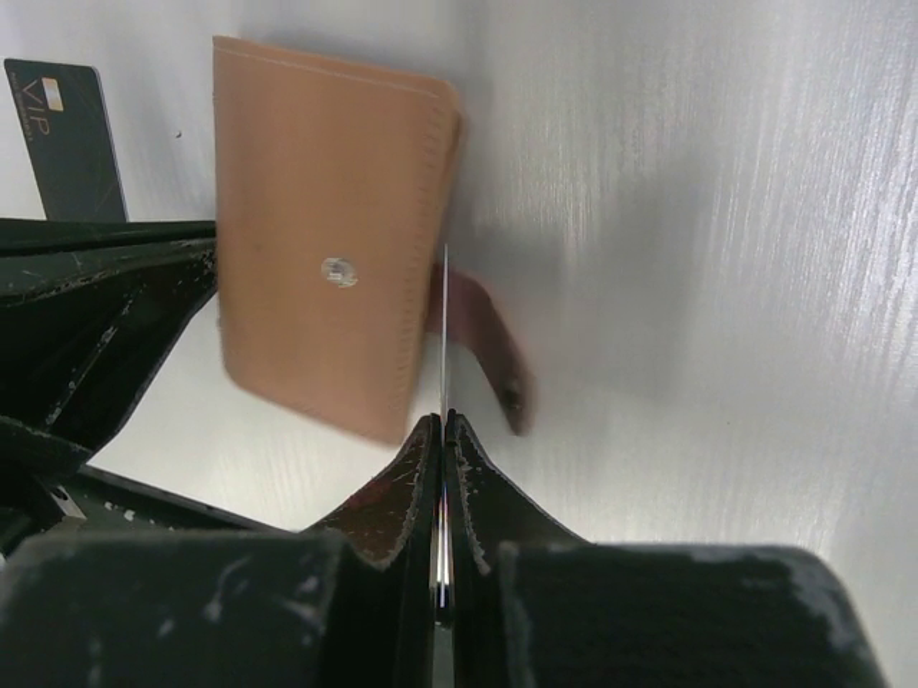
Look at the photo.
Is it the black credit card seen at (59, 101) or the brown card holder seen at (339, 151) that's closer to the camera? The brown card holder
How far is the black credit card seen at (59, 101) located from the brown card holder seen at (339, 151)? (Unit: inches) 5.7 in
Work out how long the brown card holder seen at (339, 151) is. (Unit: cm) 10.4 cm
